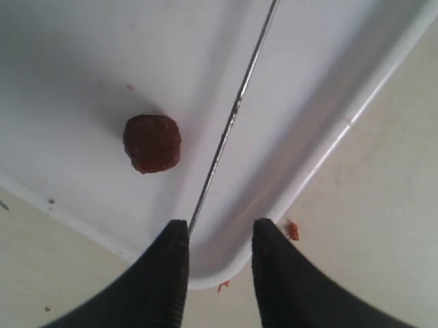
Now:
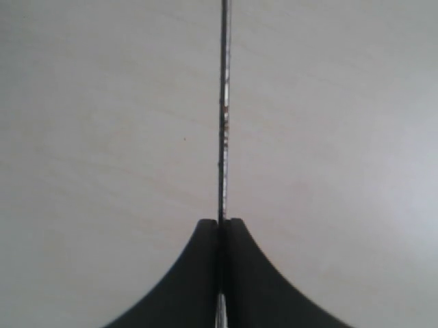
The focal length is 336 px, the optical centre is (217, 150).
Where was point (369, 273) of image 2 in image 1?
out of view
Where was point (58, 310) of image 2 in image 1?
out of view
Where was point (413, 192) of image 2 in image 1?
out of view
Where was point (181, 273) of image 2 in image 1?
on the gripper
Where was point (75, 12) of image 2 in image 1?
[395, 245]
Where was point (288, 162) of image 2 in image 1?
out of view
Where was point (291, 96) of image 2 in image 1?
out of view
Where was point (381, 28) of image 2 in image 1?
out of view
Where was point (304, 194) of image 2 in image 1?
out of view
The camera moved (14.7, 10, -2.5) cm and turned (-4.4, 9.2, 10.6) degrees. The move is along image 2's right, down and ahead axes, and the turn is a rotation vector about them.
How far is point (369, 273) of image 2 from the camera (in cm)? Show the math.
Same point in image 1: out of view, so can't triangulate
Depth ≈ 29.4 cm
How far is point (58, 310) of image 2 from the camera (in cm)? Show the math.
Same point in image 1: out of view, so can't triangulate
Depth ≈ 27.2 cm
